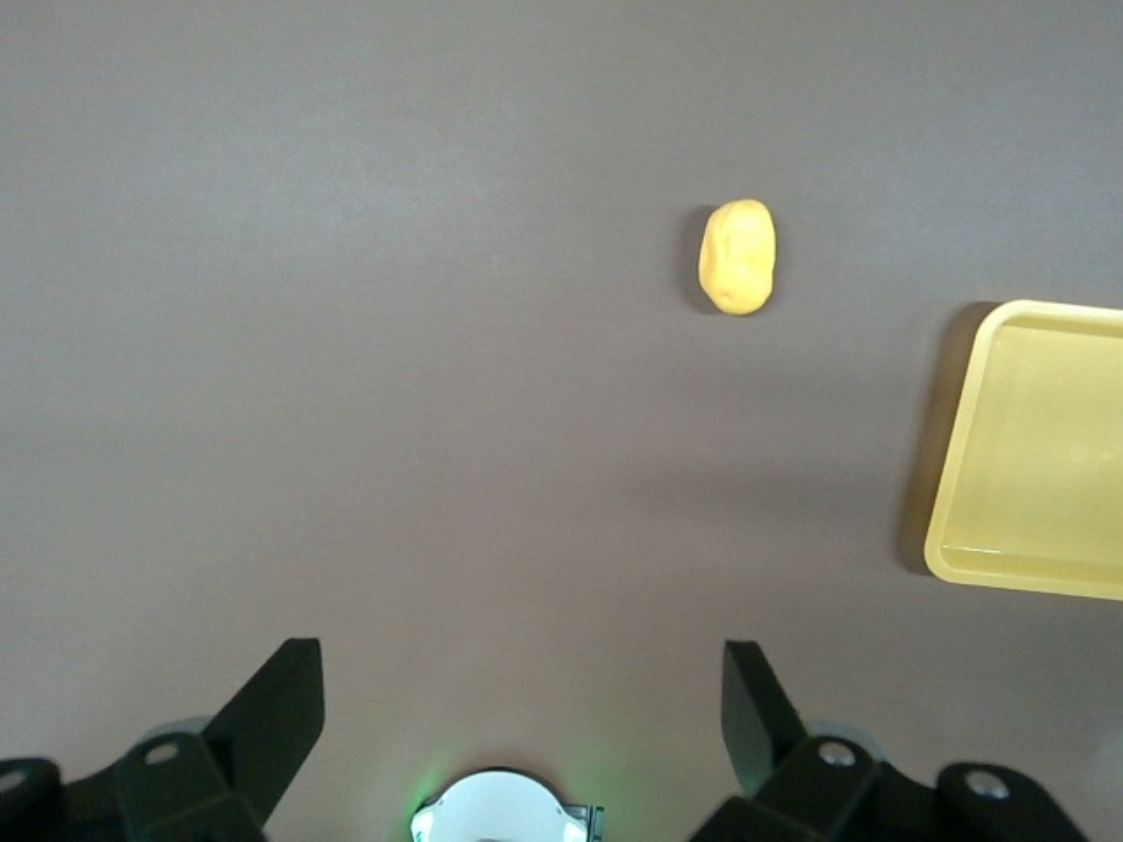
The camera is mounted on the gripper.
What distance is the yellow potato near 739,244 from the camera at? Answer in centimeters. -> about 51.2 centimeters
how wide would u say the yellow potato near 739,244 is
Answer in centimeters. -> about 5.6 centimeters
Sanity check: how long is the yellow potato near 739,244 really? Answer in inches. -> about 3.4 inches
